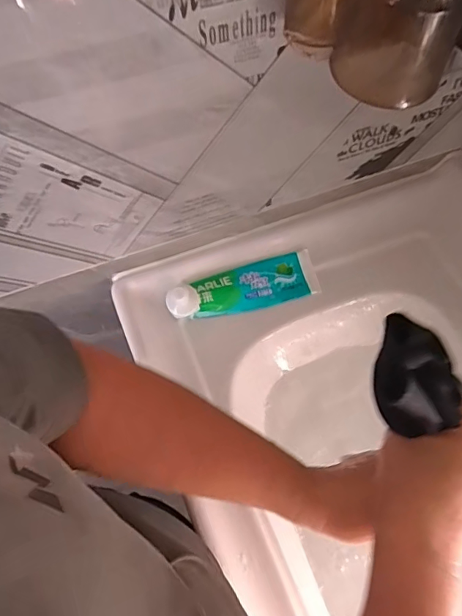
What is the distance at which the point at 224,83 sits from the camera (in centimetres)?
41.1

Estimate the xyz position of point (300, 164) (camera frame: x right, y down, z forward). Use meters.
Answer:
(0.076, -0.154, 0.526)

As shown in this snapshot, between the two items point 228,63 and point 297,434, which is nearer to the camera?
point 228,63

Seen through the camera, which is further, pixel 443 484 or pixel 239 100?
pixel 239 100

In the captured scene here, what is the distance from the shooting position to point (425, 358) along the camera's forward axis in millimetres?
275

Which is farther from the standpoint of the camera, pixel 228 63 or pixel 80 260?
pixel 80 260

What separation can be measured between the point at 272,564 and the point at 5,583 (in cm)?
31.8

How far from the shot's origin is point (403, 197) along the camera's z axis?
595 mm

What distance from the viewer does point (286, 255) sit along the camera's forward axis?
1.914 ft

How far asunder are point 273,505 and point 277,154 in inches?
13.42

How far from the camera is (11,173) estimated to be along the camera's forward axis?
410 mm

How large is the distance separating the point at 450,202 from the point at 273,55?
1.006 ft

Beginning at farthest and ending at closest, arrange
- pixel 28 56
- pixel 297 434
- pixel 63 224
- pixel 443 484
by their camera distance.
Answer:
pixel 297 434 > pixel 63 224 > pixel 28 56 > pixel 443 484

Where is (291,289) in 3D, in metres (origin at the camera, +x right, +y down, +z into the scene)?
(0.074, -0.022, 0.574)

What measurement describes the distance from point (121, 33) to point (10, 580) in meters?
0.343

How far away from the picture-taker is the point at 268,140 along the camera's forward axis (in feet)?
1.566

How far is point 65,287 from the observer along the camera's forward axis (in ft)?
1.801

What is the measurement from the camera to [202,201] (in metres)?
0.517

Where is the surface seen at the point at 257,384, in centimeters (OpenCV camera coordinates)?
(3.1, 8.9, 55.3)

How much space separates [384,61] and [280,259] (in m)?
0.267

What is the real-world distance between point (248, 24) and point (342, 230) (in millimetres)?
270

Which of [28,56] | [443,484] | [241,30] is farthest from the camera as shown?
[241,30]

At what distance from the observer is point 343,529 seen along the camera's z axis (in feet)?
1.050
